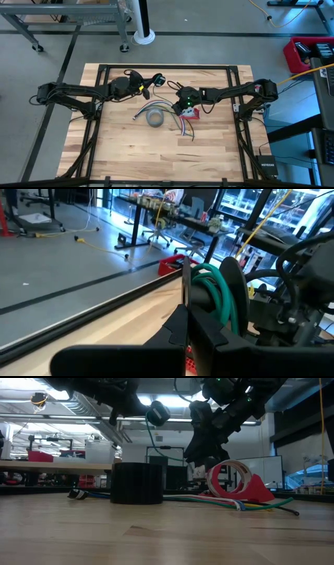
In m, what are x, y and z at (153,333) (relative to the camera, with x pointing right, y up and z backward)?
(-0.038, -0.122, -0.414)

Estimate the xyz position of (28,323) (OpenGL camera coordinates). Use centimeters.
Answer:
(-106.8, -29.9, -127.2)

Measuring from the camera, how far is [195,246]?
3245 millimetres

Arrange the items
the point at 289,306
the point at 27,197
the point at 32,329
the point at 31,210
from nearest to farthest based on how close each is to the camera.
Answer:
the point at 289,306
the point at 32,329
the point at 31,210
the point at 27,197

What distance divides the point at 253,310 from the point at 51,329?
36.7 centimetres

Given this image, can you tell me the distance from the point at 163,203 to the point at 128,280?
1.097 meters

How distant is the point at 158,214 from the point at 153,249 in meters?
1.118

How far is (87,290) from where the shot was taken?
1792mm

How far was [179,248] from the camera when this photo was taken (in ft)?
11.321

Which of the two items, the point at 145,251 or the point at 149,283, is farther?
the point at 145,251

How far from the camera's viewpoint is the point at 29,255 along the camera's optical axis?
2.047 meters

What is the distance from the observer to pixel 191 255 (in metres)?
3.344

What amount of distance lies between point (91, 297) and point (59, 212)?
10.178ft

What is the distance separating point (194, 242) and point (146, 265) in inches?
47.06

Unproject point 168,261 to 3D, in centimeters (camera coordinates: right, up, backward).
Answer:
(0.3, 35.0, -260.1)

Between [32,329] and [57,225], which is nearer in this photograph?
[32,329]

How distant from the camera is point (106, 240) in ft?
10.176

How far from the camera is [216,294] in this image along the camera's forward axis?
11.9 cm

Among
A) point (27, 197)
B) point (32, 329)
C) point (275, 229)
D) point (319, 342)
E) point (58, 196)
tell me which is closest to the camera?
point (319, 342)

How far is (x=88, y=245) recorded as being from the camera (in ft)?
8.917

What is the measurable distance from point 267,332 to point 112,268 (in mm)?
2281

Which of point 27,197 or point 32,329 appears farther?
point 27,197

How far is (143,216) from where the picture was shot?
378.9 cm
